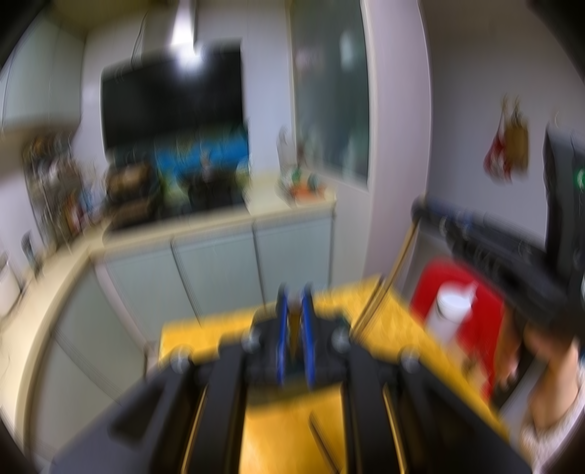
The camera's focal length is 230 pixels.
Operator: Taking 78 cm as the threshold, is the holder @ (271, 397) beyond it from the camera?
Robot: no
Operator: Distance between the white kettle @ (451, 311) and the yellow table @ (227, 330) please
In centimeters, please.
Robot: 66.1 cm
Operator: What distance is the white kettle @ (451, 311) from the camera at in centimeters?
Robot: 54.4 cm
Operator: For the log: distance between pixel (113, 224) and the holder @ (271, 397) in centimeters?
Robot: 116.4 cm
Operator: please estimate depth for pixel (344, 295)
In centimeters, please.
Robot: 62.9 cm
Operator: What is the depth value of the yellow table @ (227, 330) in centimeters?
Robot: 53.0 cm
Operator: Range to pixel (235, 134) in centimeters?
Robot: 124.9 cm
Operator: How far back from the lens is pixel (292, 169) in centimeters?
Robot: 135.8 cm
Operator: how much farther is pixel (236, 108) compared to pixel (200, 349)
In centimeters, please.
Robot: 59.8 cm
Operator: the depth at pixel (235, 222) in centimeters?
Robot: 92.2 cm
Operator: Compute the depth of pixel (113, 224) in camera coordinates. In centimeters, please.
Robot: 92.9 cm
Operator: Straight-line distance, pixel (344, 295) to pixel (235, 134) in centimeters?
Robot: 114.6 cm
